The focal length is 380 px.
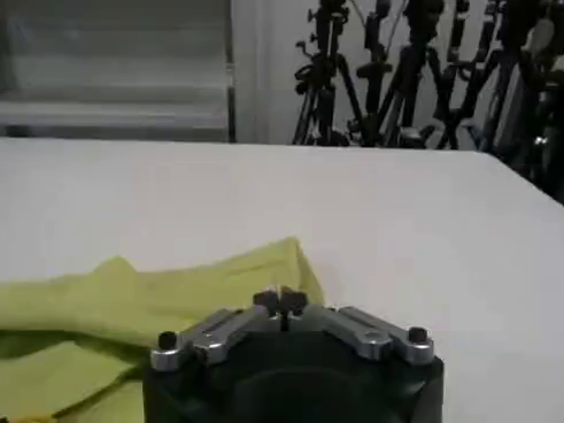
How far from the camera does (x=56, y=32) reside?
1.32 metres

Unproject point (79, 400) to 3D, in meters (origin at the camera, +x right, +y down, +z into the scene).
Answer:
(-0.108, 0.100, 0.196)

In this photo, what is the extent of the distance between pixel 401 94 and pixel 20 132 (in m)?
1.40

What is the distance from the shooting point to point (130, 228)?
37.4 centimetres

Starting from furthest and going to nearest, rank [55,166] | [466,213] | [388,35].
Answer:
1. [388,35]
2. [55,166]
3. [466,213]

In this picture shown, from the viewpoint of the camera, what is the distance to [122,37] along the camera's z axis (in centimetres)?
131.5

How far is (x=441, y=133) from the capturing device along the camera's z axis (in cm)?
136.8

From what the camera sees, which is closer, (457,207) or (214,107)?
(457,207)

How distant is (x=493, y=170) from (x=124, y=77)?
1281 millimetres

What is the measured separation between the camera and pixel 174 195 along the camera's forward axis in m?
0.44

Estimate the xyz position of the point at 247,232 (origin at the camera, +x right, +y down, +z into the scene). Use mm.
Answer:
(-34, 21, 370)

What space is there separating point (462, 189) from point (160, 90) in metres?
1.16

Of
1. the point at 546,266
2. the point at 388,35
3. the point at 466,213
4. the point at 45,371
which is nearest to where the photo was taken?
the point at 45,371

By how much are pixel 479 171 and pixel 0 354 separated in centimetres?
56.1

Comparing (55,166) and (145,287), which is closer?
(145,287)

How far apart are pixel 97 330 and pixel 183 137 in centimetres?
122.9

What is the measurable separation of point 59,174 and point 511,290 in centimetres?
52.9

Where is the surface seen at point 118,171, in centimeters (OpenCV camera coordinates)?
(-22.2, -5.4, 51.0)

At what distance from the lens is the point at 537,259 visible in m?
0.34

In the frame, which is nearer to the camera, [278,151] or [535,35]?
[278,151]

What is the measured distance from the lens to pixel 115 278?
0.939ft

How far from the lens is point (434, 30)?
42.05 inches

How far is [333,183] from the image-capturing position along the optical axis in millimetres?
486
